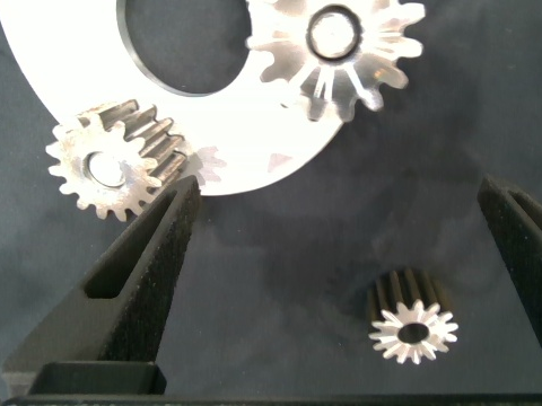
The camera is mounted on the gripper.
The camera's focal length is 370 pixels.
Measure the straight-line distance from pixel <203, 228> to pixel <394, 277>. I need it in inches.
4.0 inches
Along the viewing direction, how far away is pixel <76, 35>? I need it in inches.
5.9 inches
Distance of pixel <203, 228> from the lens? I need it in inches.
7.5 inches
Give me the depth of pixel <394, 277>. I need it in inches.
7.2 inches
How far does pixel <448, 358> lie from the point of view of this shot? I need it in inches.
8.3 inches
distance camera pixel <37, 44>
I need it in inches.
6.0 inches
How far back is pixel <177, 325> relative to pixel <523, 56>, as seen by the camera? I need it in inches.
3.7 inches
